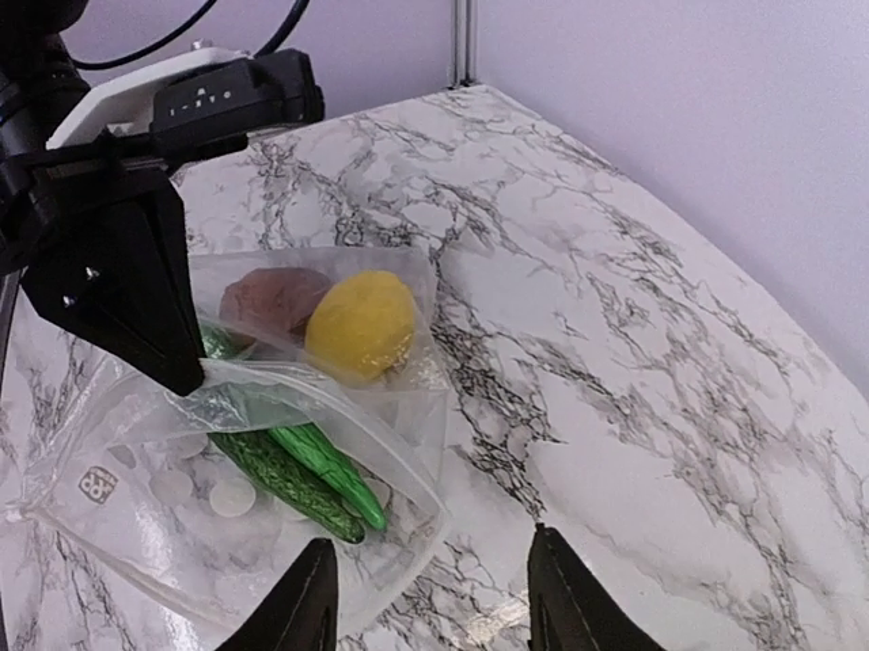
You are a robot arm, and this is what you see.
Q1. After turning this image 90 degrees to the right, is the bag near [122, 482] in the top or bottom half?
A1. top

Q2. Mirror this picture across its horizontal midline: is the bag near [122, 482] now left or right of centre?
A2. left

